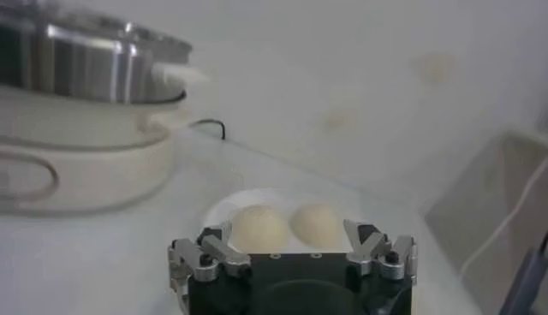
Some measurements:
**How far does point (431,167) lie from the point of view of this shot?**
about 62 centimeters

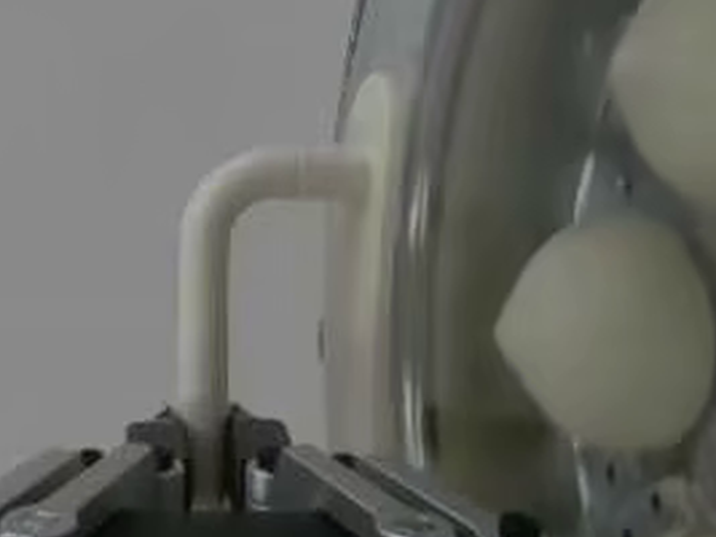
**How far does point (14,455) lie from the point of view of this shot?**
about 52 centimeters

